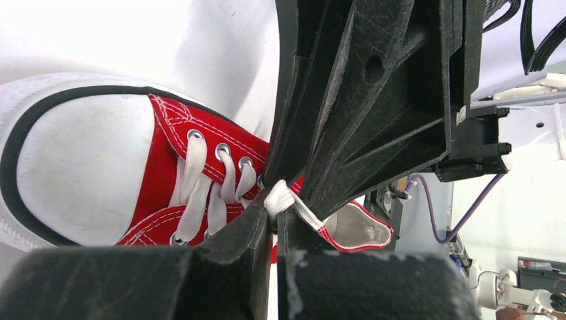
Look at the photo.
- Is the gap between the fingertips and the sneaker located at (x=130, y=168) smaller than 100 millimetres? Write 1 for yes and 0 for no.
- 1
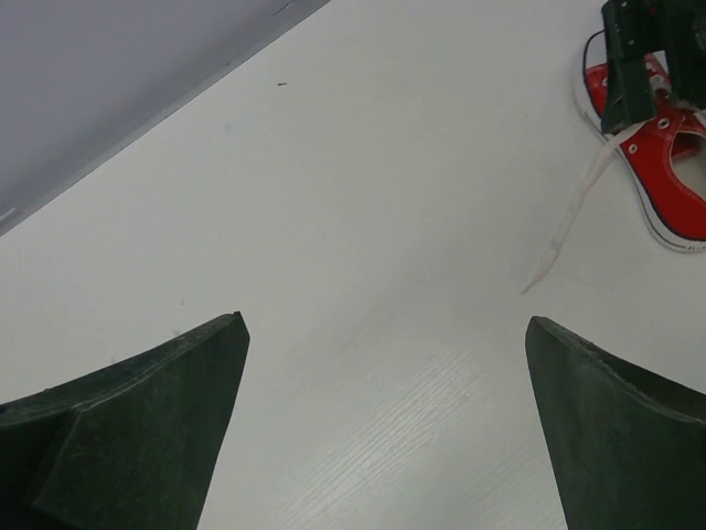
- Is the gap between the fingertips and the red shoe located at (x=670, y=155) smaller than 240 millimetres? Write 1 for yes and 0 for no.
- 0
